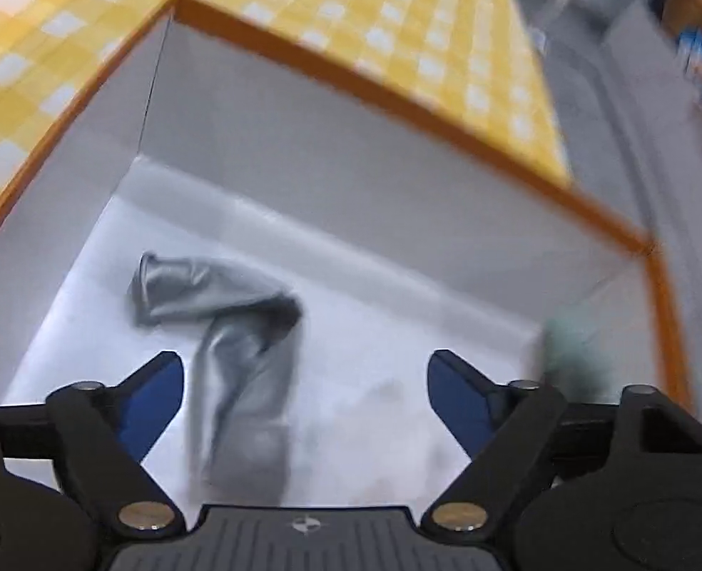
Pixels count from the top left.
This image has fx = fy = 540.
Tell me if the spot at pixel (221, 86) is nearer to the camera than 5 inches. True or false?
False

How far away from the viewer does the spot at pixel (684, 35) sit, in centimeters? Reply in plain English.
The estimated depth of the spot at pixel (684, 35) from the camera is 167.5 centimeters.

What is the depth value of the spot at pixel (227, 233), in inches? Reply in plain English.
Looking through the camera, the spot at pixel (227, 233) is about 11.1 inches away.

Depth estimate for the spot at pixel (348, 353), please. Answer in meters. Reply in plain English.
Looking through the camera, the spot at pixel (348, 353) is about 0.282 meters away.

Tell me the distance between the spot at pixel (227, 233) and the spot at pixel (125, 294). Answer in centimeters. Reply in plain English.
The estimated distance from the spot at pixel (125, 294) to the spot at pixel (227, 233) is 6.7 centimeters.

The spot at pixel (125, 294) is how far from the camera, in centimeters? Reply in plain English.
Measured from the camera, the spot at pixel (125, 294) is 24.0 centimeters away.

